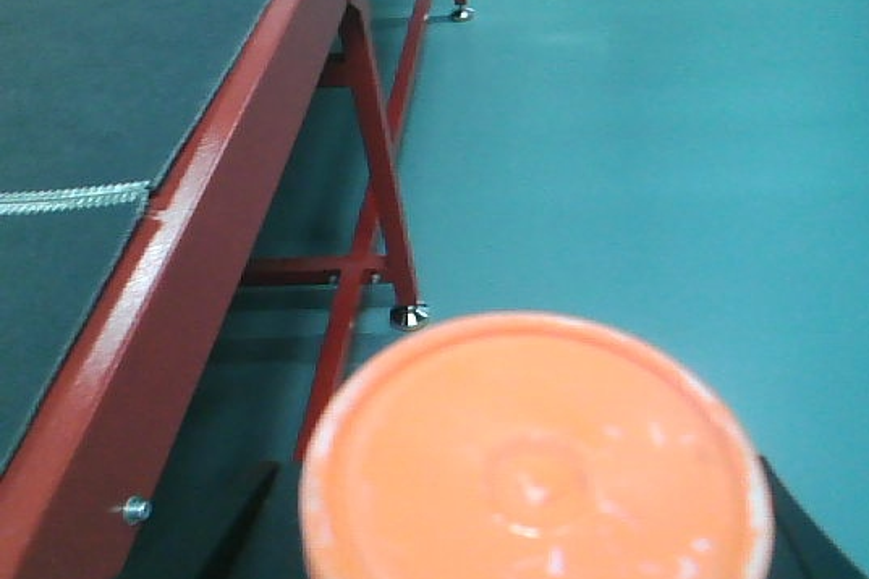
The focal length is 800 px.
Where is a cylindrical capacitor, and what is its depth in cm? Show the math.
Position in the image: (534, 497)
Edge pixels: (300, 509), (771, 509)
Span in the image = 771 − 300 = 471 px
Physical span ≈ 5.1 cm
Distance from the camera = focal length × physical span ÷ span in the image = 800 × 5.1 ÷ 471 = 8.7 cm
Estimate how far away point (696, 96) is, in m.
2.119
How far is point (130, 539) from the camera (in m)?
0.506
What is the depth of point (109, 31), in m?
0.825
